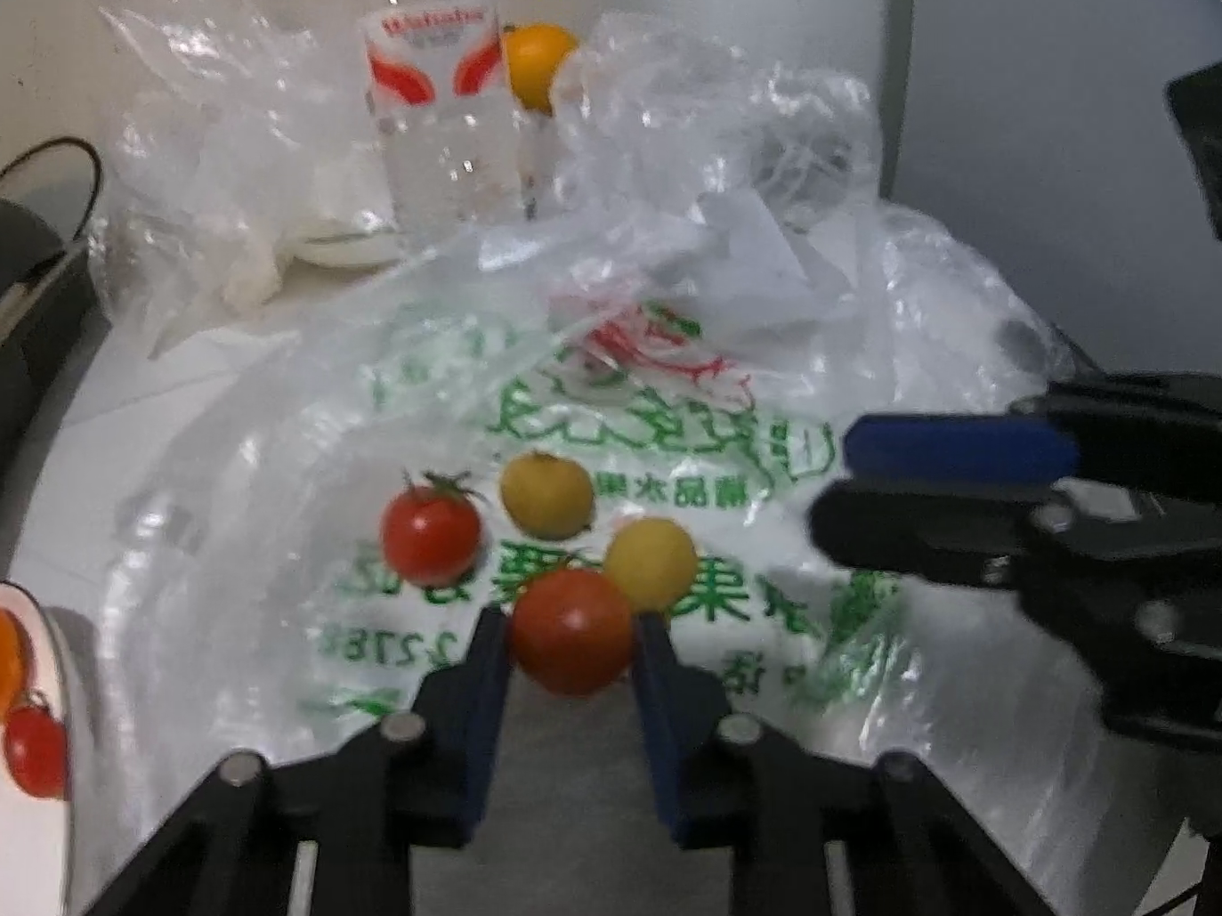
Which of the yellow fruit and the flat plastic bag is at the front, depth-wise?
Answer: yellow fruit
Distance, the yellow fruit @ (547, 493) to the flat plastic bag @ (661, 469) (centimeters)?
Answer: 4.4
need width of the yellow fruit
I need it in centimeters.
Answer: 2.7
